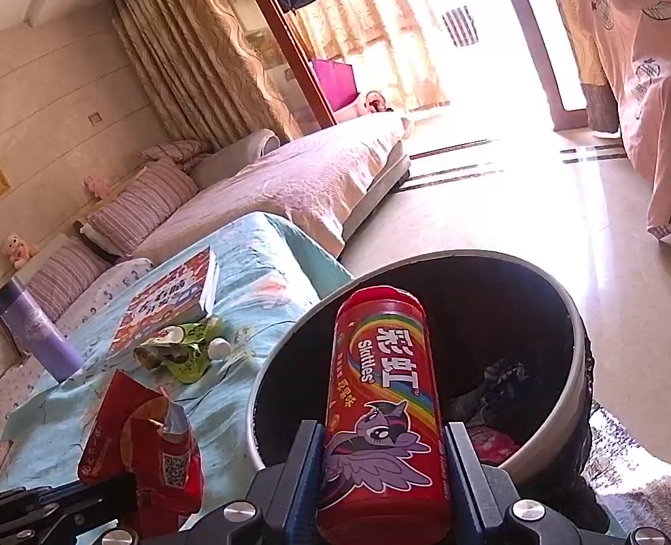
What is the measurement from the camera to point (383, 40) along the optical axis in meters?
3.271

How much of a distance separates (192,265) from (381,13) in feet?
11.097

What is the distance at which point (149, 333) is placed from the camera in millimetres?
465

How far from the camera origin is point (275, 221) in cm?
80.1

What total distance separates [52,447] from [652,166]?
1356 mm

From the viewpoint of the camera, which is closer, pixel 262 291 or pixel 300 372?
pixel 300 372

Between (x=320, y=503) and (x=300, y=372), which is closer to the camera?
(x=320, y=503)

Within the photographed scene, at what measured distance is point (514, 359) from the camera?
0.282 m

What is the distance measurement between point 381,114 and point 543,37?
927mm

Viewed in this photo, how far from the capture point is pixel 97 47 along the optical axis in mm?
2457

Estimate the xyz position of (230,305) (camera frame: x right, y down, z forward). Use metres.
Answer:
(-0.119, 0.035, 0.461)

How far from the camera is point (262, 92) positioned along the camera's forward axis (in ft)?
7.863

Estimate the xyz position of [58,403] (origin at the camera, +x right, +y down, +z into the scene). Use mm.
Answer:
(-426, 179, 510)

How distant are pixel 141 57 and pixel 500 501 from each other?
334.3 centimetres

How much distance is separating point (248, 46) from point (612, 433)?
8.705 feet

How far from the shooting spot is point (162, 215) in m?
2.310

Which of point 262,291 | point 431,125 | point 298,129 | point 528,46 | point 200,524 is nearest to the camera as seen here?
point 200,524

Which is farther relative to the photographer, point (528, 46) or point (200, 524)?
point (528, 46)

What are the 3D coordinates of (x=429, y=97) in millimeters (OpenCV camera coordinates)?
(784, -1564, 3408)

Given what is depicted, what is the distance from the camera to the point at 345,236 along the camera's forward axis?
1643mm

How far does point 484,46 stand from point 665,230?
8.878 ft

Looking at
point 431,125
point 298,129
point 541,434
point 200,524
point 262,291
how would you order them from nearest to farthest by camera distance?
1. point 200,524
2. point 541,434
3. point 262,291
4. point 298,129
5. point 431,125

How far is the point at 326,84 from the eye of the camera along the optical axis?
3177mm
